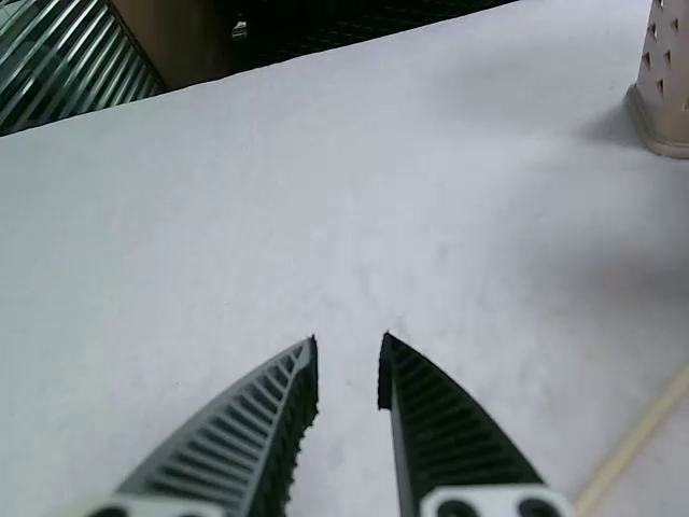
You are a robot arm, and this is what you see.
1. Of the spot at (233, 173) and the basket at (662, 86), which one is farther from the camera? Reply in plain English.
Out of the basket at (662, 86) and the spot at (233, 173), the one further from the camera is the spot at (233, 173).
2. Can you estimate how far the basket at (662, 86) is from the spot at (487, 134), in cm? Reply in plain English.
The 3D distance between the spot at (487, 134) and the basket at (662, 86) comes to 9.5 centimetres.
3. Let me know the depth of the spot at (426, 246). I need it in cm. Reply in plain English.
Measured from the camera, the spot at (426, 246) is 26.7 centimetres away.
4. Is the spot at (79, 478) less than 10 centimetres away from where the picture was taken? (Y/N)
N
